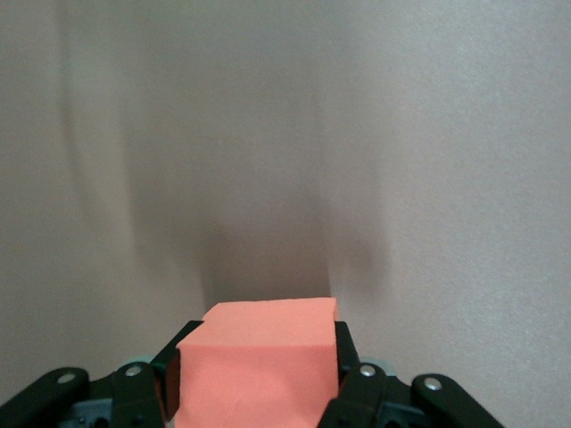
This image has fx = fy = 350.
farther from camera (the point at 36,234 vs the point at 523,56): the point at 36,234
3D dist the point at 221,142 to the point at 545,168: 0.165 m
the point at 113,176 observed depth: 0.223 m
